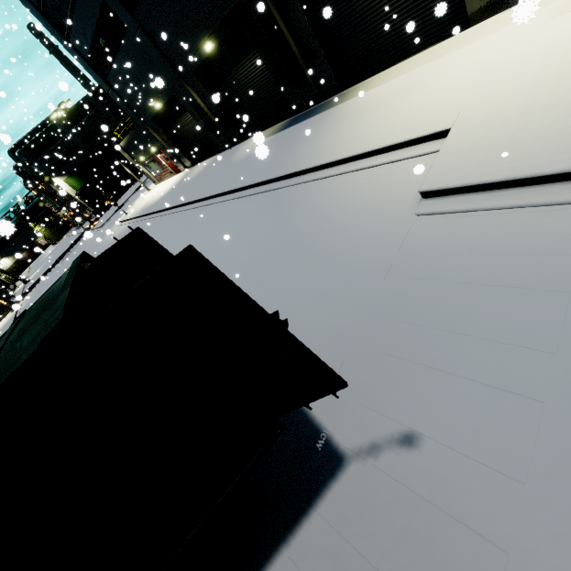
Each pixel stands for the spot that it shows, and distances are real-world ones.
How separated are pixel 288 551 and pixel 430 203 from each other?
234 inches

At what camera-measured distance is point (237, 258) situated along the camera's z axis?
9427mm

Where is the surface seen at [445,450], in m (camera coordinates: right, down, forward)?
(1.79, 1.84, 3.30)

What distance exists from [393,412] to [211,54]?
1861cm

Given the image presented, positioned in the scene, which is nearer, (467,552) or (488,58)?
(467,552)

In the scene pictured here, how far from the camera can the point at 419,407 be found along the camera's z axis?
370cm

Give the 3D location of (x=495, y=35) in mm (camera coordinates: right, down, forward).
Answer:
(5546, -6613, 7732)

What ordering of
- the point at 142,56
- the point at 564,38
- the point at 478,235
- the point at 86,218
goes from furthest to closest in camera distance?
the point at 86,218 → the point at 142,56 → the point at 564,38 → the point at 478,235

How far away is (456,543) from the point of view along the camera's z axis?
2.81m

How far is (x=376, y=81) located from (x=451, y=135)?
6483 millimetres

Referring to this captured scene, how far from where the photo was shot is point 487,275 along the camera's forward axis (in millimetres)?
4216

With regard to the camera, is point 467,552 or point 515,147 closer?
point 467,552

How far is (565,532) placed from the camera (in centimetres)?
249

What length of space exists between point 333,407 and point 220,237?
339 inches

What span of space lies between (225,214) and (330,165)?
5.51 meters

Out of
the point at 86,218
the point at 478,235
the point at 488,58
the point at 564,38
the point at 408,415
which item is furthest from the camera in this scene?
the point at 86,218

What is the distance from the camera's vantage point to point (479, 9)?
862 centimetres

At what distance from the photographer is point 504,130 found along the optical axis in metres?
5.39

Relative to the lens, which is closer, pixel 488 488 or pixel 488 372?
pixel 488 488

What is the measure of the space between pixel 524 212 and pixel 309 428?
15.1 feet

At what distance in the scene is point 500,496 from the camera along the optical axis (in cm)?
283

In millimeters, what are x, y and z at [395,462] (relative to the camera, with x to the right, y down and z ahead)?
(1308, 2099, 3512)

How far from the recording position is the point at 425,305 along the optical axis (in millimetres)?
4503
